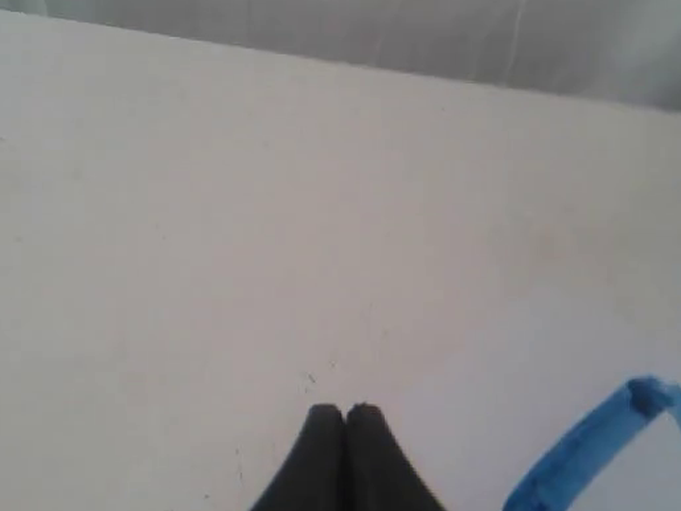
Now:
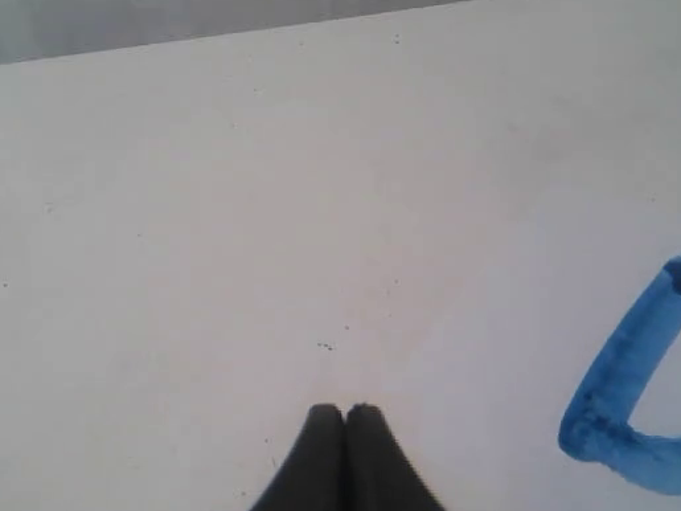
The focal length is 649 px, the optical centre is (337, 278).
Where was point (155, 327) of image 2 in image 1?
[156, 318]
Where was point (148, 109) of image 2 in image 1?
[186, 103]
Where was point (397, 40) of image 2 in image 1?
[431, 101]
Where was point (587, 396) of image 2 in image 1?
[533, 482]
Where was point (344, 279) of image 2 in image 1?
[339, 318]
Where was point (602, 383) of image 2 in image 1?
[549, 473]
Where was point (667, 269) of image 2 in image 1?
[629, 386]
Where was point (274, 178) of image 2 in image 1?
[293, 203]
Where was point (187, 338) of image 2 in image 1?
[184, 336]
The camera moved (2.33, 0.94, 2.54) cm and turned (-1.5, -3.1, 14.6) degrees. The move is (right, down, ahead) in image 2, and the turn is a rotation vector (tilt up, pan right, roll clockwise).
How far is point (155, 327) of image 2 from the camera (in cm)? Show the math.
Match in image 1: (156, 318)
Lens distortion: small
With the camera's turn undone = (156, 318) rotated by (1.5, 3.1, -14.6) degrees = (207, 340)
Disparity in x = 207 - 155 = 52 px
Pixels from centre = 207 - 337 = -130 px
Depth = (focal length * move right - pixels from centre * move ahead) / disparity = (649 * 2.33 - (-130) * 2.54) / 52 = (1512.17 - (-330.2)) / 52 = 1842.37 / 52 = 35.4 cm
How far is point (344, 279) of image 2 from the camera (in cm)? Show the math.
Match in image 1: (339, 318)
Lens distortion: small
With the camera's turn undone = (339, 318) rotated by (1.5, 3.1, -14.6) degrees = (382, 295)
Disparity in x = 382 - 344 = 38 px
Pixels from centre = 382 - 337 = 45 px
Depth = (focal length * move right - pixels from centre * move ahead) / disparity = (649 * 2.33 - 45 * 2.54) / 38 = (1512.17 - 114.3) / 38 = 1397.87 / 38 = 36.8 cm
